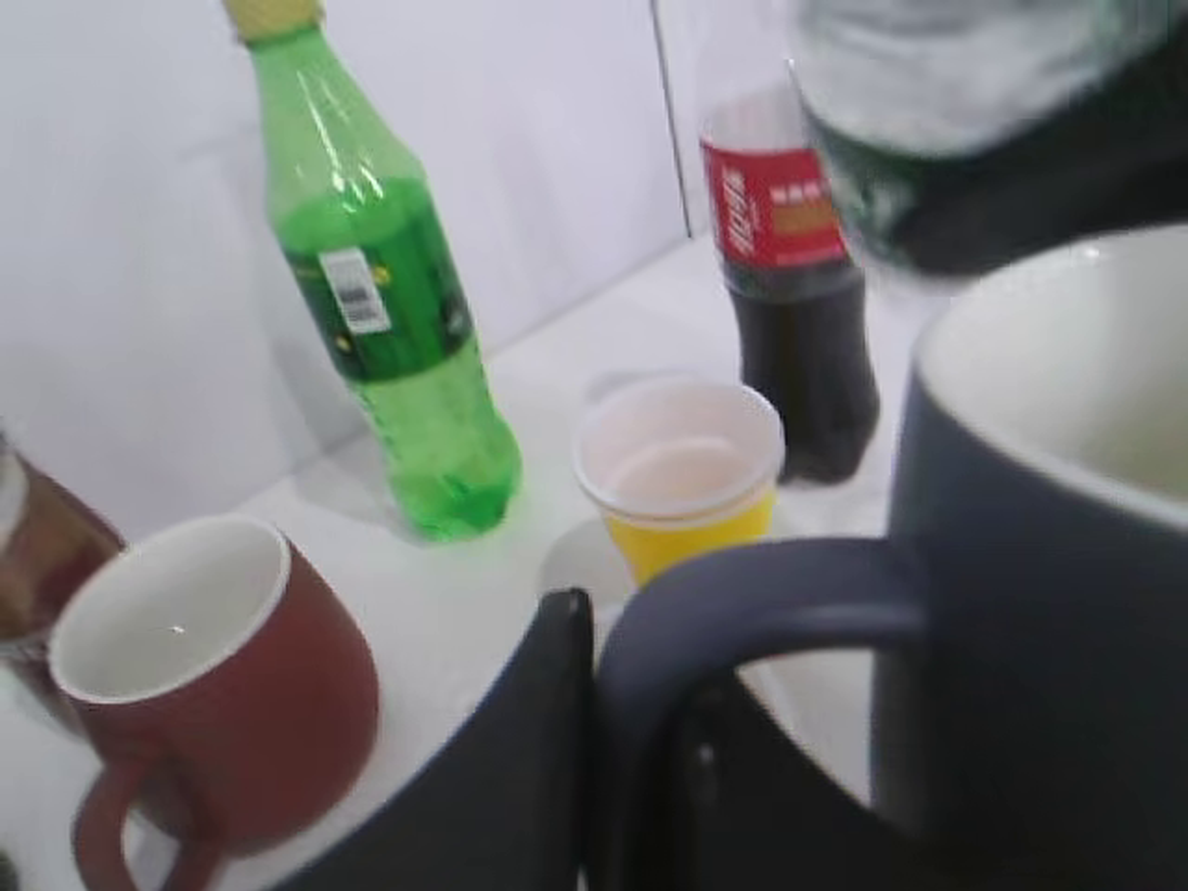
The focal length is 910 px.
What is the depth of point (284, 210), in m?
0.331
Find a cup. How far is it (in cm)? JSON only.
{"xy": [1057, 557], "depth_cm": 7.1}
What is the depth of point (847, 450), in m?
0.383
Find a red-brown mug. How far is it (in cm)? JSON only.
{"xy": [205, 685], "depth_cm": 27.2}
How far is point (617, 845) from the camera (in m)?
0.091
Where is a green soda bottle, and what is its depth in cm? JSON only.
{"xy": [390, 316], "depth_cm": 34.4}
